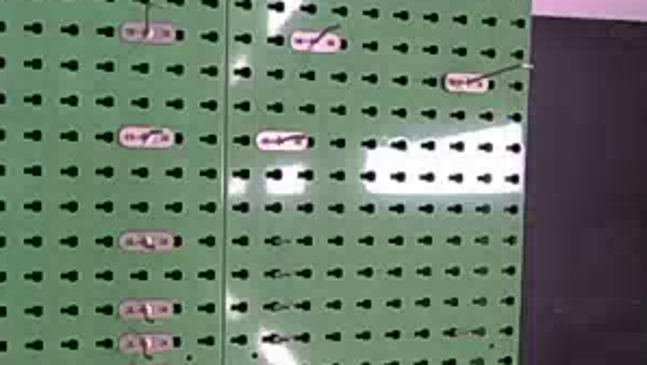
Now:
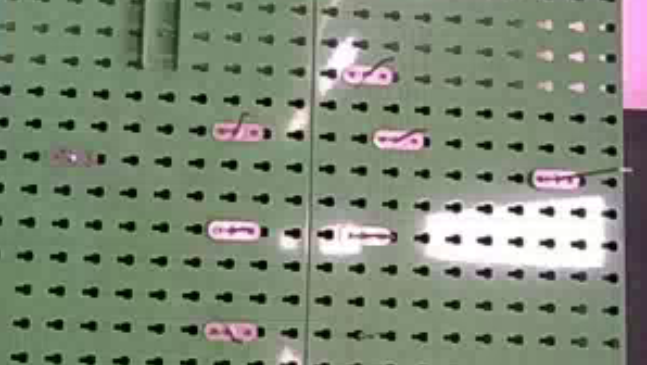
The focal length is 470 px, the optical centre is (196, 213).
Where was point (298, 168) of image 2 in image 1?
[213, 71]
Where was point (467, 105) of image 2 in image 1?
[385, 6]
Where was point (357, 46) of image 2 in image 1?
out of view
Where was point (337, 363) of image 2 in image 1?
[256, 270]
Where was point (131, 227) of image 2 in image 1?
[37, 135]
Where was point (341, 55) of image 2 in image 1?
out of view
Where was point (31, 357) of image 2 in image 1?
out of view
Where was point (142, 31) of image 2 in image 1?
out of view
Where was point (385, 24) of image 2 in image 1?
out of view
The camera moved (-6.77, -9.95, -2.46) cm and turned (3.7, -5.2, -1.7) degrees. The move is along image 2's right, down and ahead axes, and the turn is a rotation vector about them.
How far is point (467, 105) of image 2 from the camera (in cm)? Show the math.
Same point in image 1: (385, 6)
Lens distortion: small
Without the rotation = (385, 6) rotated by (-3.7, 5.2, 1.7) degrees = (437, 40)
Disparity in y = 40 − 105 = -65 px
Pixels from centre = 40 − 213 = -173 px
Depth = (focal length × move down − pixels from centre × move ahead) ÷ disparity = (470 × (-9.95) − (-173) × (-2.46)) ÷ (-65) = (-4676.5 − 425.58) ÷ (-65) = -5102.08 ÷ (-65) = 78.5 cm
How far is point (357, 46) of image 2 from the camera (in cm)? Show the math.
Same point in image 1: out of view, so can't triangulate
Estimated depth ≈ 79.2 cm
